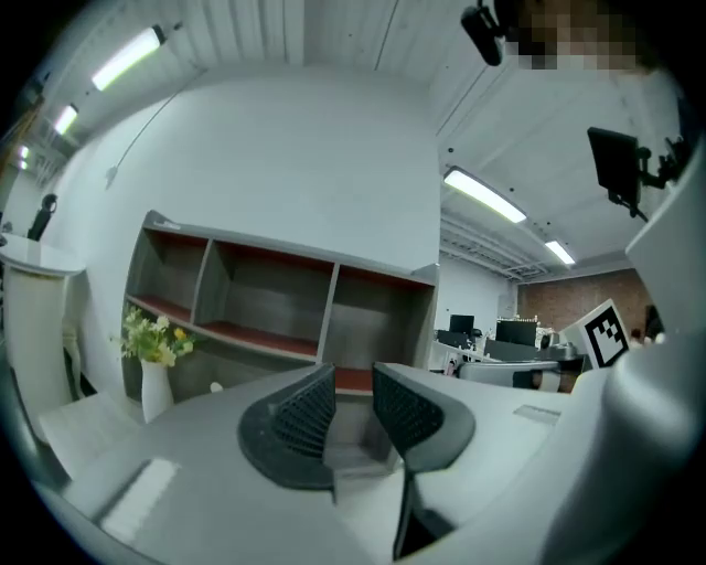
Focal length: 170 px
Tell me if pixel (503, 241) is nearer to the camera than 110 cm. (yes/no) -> no
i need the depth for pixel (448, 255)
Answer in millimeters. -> roughly 3586 mm
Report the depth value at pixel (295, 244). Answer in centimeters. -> roughly 47.2 cm
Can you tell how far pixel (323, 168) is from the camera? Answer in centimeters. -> roughly 52.3 cm
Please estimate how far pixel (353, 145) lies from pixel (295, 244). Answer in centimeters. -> roughly 47.9 cm
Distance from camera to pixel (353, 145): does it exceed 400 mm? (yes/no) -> yes
